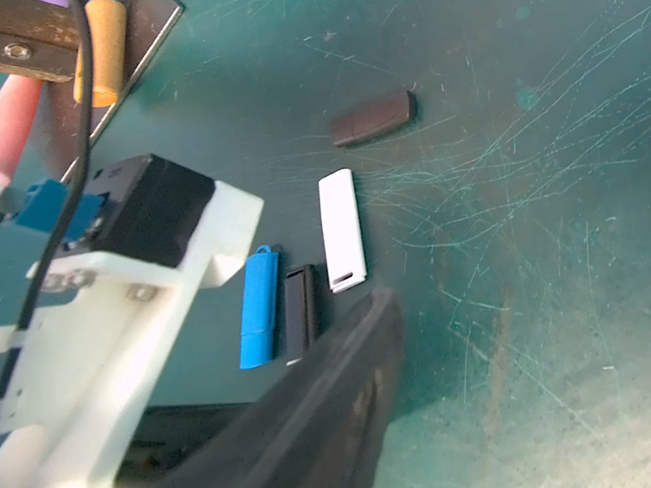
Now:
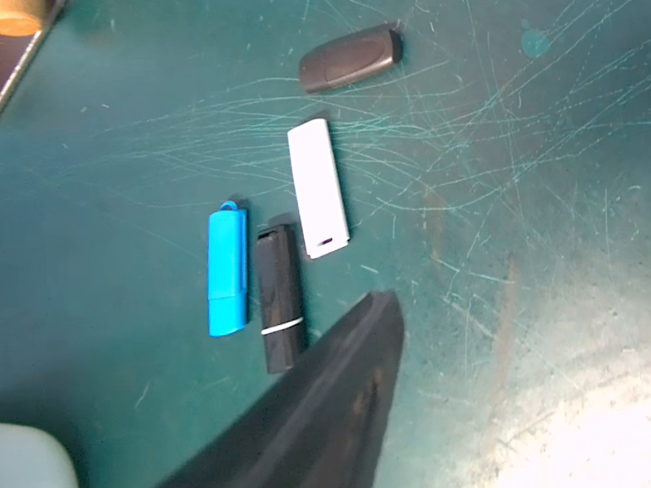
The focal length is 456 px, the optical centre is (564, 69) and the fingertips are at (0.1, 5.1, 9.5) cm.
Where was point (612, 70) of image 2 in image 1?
[591, 118]
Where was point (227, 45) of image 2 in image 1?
[270, 109]
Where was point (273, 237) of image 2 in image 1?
[300, 276]
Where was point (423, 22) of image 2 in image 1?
[435, 84]
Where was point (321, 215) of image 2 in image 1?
[343, 254]
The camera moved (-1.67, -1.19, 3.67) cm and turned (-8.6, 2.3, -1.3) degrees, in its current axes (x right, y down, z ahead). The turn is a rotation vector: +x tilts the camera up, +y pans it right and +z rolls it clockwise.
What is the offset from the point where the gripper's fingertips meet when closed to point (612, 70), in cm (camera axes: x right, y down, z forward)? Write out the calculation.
Same point in image 1: (591, 118)
Lens distortion: small
Corrected for the turn = (591, 118) rotated by (8.6, -2.3, 1.3) degrees = (572, 50)
Parallax in x = 572 − 612 = -40 px
Pixels from centre = 572 − 564 = 8 px
Depth = (focal length × move right − pixels from centre × move ahead) / parallax = (456 × (-1.67) − 8 × 3.67) / (-40) = (-761.52 − 29.36) / (-40) = -790.88 / (-40) = 19.8 cm
Right of the camera = (x − centre x) × depth / focal length = (612 − 564) × 19.8 / 456 = 2.1 cm
Down from the camera = (y − centre y) × depth / focal length = (70 − 69) × 19.8 / 456 = 0.0 cm
From the fingertips = (right, down, depth) − fingertips = (2.1, 0.0, 19.8) − (0.1, 5.1, 9.5) = (2.0, -5.1, 10.3) cm
Would closing now pinch that exact spot? no
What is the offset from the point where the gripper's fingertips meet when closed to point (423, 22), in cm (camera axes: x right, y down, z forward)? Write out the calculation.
Same point in image 1: (435, 84)
Lens distortion: small, but non-square pixels can throw off triangulation
Estimated depth ≈ 22.4 cm
Right of the camera ≈ -6.9 cm
Down from the camera ≈ -2.1 cm
From the fingertips = (right, down, depth) − fingertips = (-6.9, -2.1, 22.4) − (0.1, 5.1, 9.5) = (-7.0, -7.2, 12.9) cm
Would closing now pinch that exact spot? no
